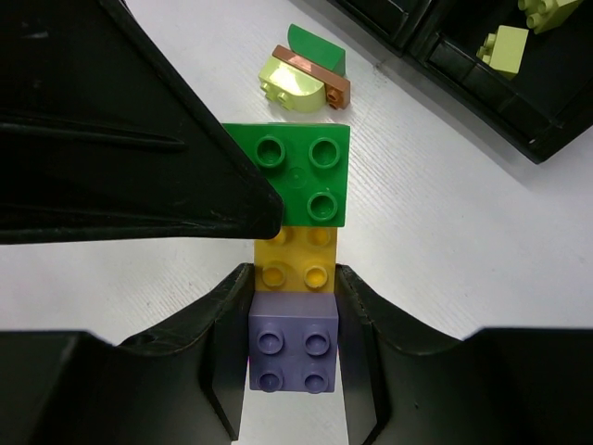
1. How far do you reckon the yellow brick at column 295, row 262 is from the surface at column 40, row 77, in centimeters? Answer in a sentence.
The surface at column 40, row 77 lies at a distance from the yellow brick at column 295, row 262 of about 9.3cm.
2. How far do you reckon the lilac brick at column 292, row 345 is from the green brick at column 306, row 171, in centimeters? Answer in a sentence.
The green brick at column 306, row 171 lies at a distance from the lilac brick at column 292, row 345 of about 5.9cm.
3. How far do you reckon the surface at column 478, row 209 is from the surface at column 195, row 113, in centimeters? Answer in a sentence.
The surface at column 195, row 113 lies at a distance from the surface at column 478, row 209 of about 24.0cm.
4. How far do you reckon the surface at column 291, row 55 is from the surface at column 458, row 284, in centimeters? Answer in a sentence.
The surface at column 458, row 284 lies at a distance from the surface at column 291, row 55 of about 20.7cm.
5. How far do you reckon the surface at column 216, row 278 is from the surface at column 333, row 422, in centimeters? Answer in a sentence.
The surface at column 333, row 422 lies at a distance from the surface at column 216, row 278 of about 13.7cm.
